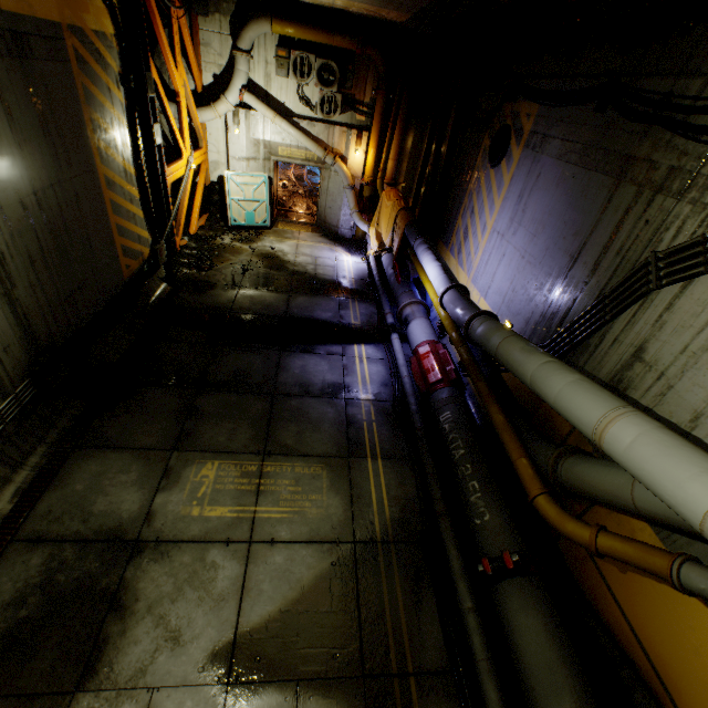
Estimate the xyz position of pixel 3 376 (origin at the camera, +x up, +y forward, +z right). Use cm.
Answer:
(-32, 504, -498)

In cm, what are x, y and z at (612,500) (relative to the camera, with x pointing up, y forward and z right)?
(-152, 368, 269)

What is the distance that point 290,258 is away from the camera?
1293 centimetres

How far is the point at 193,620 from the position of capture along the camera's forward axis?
4.23m

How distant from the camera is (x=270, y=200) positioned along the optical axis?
15125 millimetres

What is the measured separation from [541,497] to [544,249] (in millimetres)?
4146

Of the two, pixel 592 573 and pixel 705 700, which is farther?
pixel 592 573

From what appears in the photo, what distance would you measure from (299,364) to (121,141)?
6.06 m

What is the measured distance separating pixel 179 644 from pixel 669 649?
5270 mm

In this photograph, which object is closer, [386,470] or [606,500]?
[606,500]

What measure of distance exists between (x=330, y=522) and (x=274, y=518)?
0.84m

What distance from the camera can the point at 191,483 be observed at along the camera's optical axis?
556 cm

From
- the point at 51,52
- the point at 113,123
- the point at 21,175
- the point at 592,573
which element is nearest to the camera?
the point at 592,573

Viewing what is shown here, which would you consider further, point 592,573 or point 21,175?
point 21,175

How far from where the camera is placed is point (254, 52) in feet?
39.4

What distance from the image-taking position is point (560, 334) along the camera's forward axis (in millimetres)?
5500

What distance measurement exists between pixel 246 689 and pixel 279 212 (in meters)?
16.5

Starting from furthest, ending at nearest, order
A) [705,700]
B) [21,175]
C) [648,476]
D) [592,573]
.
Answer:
1. [21,175]
2. [592,573]
3. [705,700]
4. [648,476]

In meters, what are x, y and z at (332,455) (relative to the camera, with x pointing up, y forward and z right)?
(-1.83, 6.41, -0.39)

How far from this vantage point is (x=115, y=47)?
7.03 metres

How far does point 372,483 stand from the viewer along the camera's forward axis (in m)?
6.07

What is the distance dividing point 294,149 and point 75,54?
864 cm

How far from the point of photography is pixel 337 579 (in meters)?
4.82
